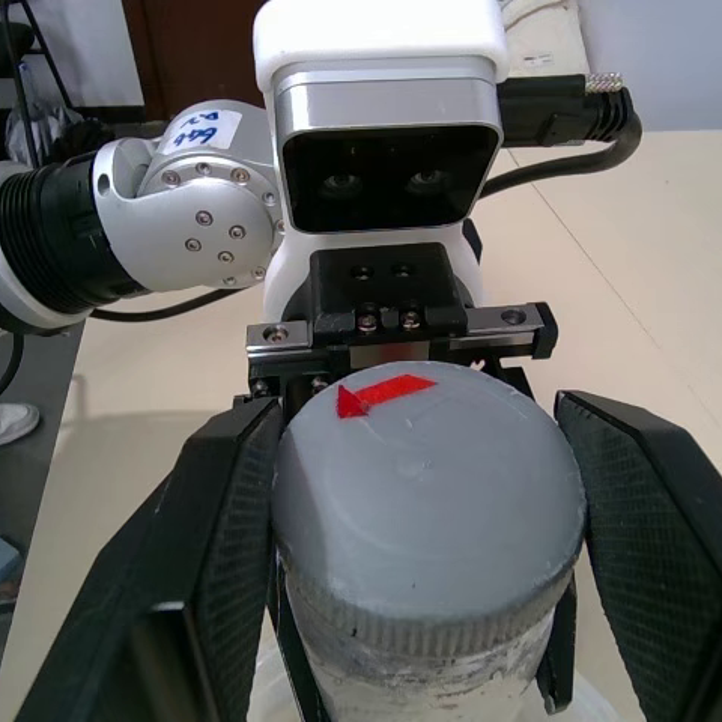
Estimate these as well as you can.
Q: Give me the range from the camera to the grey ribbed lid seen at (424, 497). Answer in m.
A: Around 0.086 m.
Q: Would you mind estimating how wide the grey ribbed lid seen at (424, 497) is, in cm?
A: Best guess: 4.6 cm.
